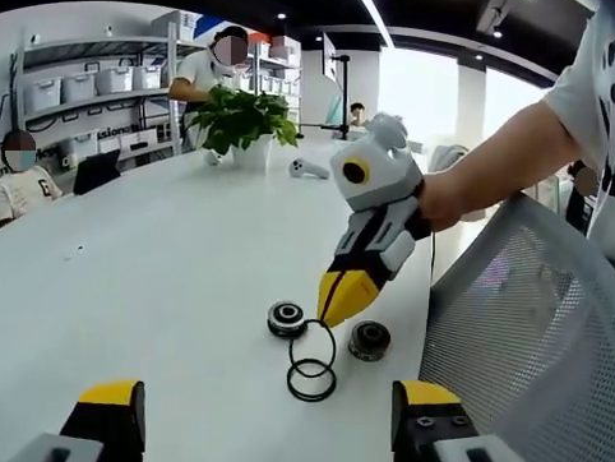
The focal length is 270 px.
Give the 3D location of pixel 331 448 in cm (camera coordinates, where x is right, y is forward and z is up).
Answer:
(2.3, 15.9, -16.7)

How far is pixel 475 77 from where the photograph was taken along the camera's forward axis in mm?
3880

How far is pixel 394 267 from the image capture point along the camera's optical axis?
20.6 cm

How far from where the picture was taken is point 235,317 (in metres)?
0.286

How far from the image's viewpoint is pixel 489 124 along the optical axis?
3.999 metres

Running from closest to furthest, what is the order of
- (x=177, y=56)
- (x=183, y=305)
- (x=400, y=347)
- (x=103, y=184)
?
1. (x=400, y=347)
2. (x=183, y=305)
3. (x=103, y=184)
4. (x=177, y=56)

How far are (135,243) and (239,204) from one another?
0.253 meters

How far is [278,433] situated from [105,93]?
8.004 feet

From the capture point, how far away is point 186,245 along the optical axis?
1.394ft

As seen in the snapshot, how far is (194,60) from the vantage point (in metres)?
1.279

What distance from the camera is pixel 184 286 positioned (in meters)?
0.327

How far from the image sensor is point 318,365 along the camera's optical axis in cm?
23.6

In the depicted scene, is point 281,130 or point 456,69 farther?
point 456,69

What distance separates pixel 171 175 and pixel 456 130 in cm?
514.4

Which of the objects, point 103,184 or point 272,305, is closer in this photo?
point 272,305

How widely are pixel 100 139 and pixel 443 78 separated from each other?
18.048ft

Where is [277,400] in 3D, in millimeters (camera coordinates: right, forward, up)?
(-23, 197, -144)
